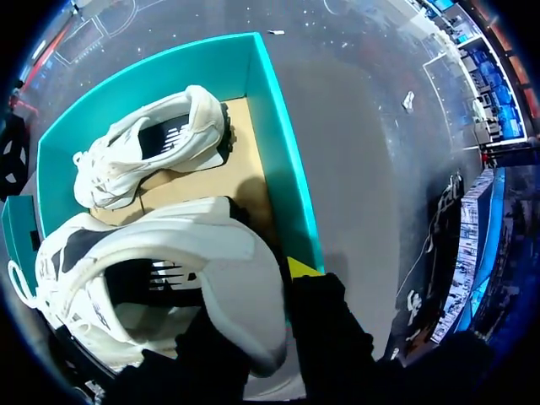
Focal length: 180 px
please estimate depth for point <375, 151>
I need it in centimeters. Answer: Roughly 32.5 centimeters from the viewpoint.
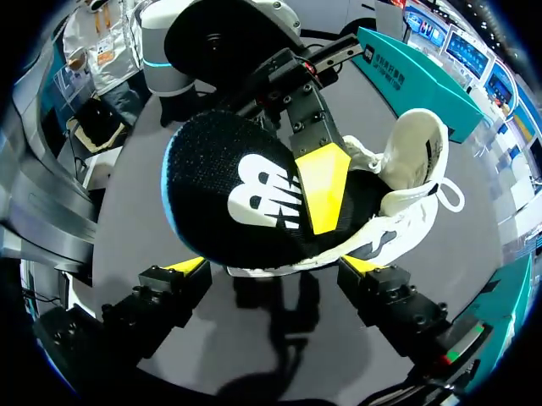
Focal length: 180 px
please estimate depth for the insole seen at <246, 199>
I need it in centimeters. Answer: Roughly 6.2 centimeters from the viewpoint.
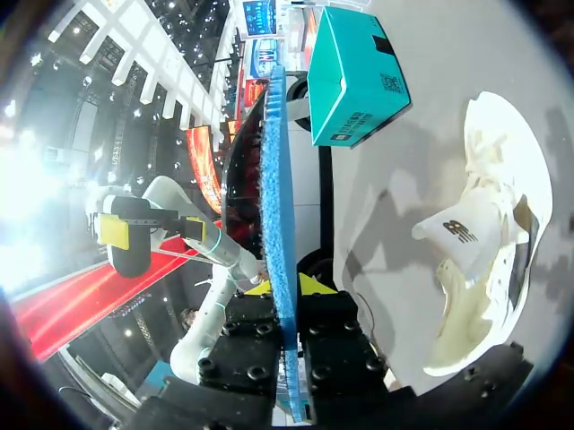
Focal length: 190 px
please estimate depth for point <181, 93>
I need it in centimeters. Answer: Roughly 553.7 centimeters from the viewpoint.
